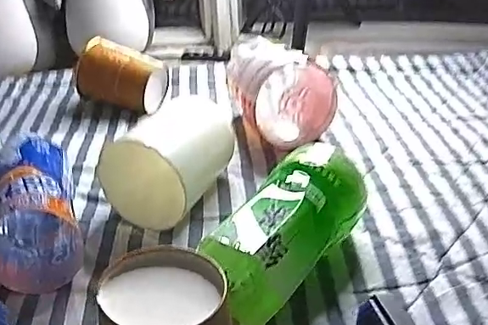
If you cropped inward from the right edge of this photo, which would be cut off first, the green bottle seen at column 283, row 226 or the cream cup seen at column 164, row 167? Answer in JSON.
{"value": "the green bottle"}
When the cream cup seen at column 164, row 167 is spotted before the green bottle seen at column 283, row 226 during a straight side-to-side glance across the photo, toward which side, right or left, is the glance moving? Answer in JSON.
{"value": "right"}
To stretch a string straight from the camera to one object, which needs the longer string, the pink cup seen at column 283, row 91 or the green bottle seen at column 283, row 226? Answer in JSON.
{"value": "the pink cup"}
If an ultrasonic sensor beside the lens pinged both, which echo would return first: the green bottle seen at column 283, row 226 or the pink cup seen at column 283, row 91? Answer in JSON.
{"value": "the green bottle"}
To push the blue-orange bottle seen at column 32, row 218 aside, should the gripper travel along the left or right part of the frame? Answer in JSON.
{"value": "left"}
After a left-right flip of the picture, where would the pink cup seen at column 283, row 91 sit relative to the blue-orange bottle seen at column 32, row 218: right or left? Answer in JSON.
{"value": "left"}
